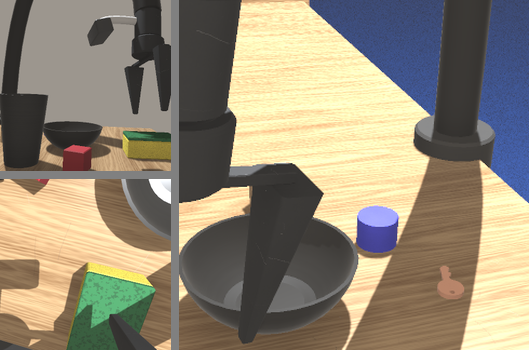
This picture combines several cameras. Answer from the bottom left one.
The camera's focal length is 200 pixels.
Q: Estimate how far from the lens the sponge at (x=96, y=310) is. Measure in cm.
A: 18.9 centimetres
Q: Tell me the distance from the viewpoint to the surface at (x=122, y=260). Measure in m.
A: 0.215 metres
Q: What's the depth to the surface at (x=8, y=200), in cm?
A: 19.8 centimetres
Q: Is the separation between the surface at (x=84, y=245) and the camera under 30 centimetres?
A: yes
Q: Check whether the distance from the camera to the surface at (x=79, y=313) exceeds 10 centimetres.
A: yes
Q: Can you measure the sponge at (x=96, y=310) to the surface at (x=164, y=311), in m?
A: 0.086 metres
